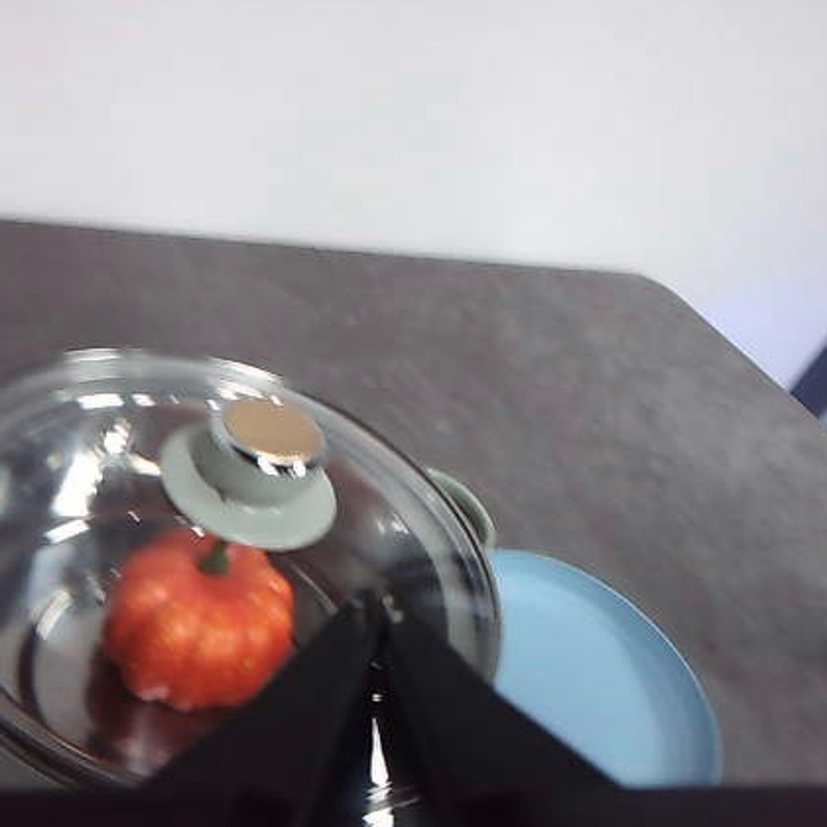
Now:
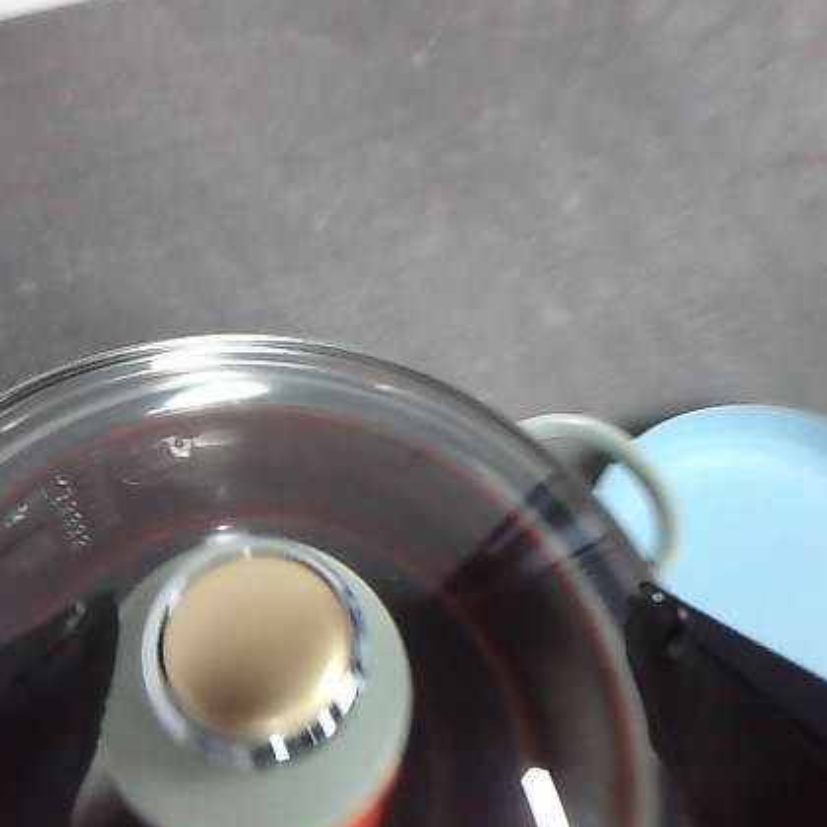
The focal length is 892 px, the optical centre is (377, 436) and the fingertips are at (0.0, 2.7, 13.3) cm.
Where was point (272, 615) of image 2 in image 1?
[276, 423]
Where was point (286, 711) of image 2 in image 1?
[276, 455]
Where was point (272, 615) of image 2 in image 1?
[276, 423]
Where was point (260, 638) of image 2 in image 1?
[269, 428]
